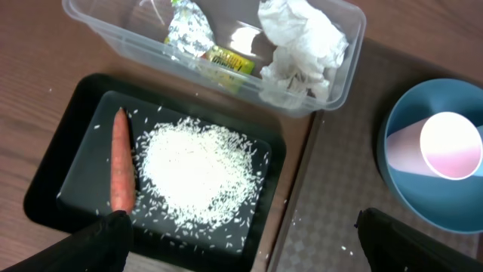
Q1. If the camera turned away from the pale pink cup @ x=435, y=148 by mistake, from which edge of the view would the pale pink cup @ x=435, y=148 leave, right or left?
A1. right

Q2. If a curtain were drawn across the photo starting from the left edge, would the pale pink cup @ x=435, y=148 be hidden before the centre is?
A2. no

